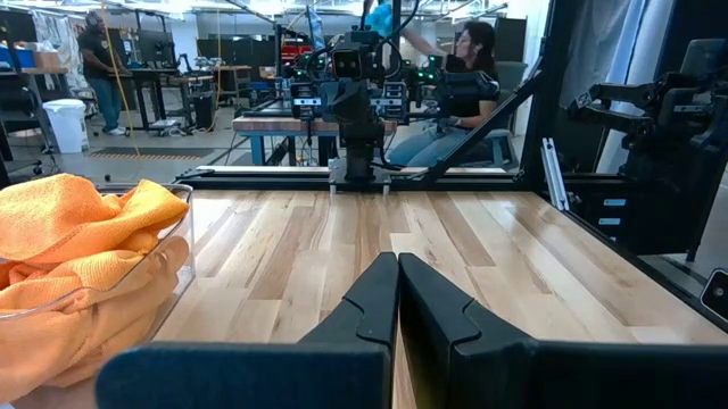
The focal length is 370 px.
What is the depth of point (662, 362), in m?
0.04
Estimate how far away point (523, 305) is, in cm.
40.3
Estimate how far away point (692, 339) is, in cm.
35.3
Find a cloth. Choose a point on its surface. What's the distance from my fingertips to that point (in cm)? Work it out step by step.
Where the fingertips would meet: at (400, 272), depth ≈ 11.0 cm
Cloth: at (84, 270), depth ≈ 27.8 cm
Ahead = object depth − fingertip depth = 27.8 − 11.0 = 16.8 cm
Right of the fingertips ≈ -22.6 cm
Down from the fingertips ≈ 2.9 cm
Straight-line distance = √(ahead² + right² + down²) = √(16.8² + (-22.6)² + 2.9²) = 28.3 cm
